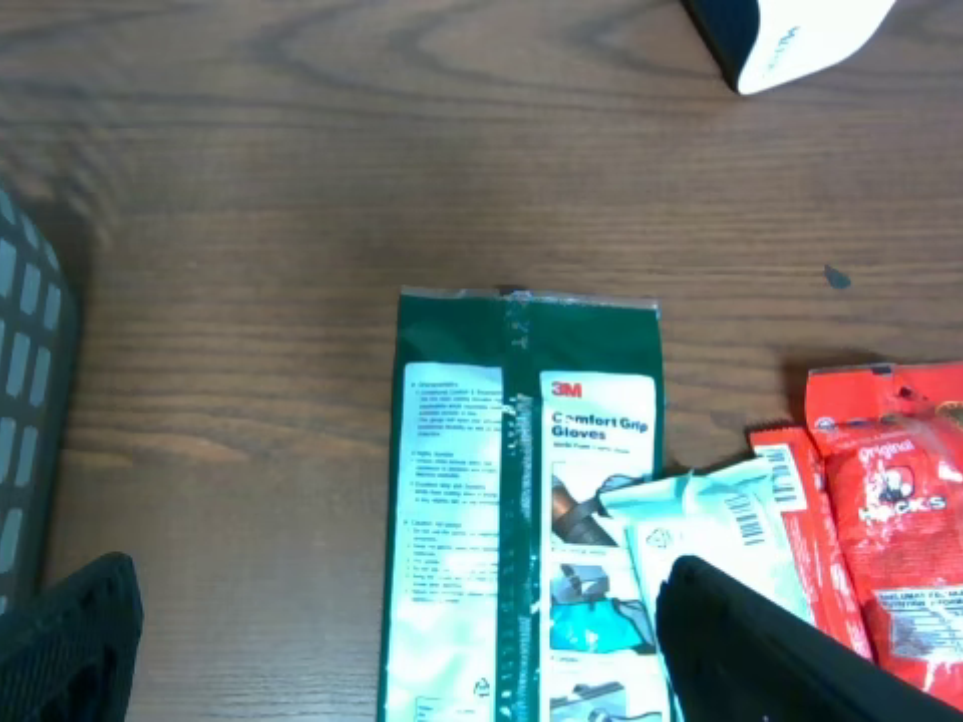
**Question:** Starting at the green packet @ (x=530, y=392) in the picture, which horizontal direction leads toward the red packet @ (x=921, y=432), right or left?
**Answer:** Right

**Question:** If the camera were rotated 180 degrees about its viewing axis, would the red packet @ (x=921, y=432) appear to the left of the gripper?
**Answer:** Yes

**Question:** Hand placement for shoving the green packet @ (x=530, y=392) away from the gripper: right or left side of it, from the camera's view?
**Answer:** Left

